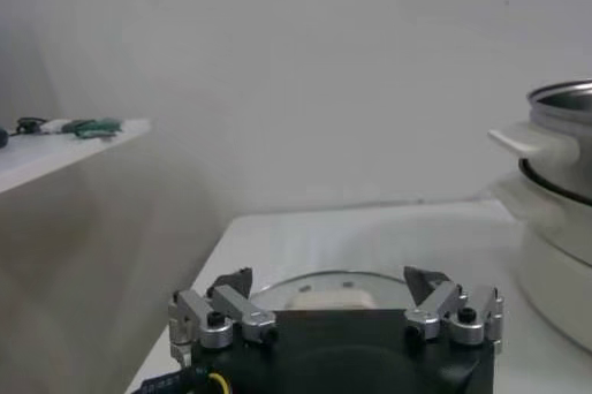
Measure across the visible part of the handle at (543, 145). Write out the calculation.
True size: about 8.5 cm
Edges: (490, 130), (579, 155)
Apparent size = sqrt((579 - 490)^2 + (155 - 130)^2) = 92 px
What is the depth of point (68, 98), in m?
0.703
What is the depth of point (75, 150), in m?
0.428
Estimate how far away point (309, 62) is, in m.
0.642
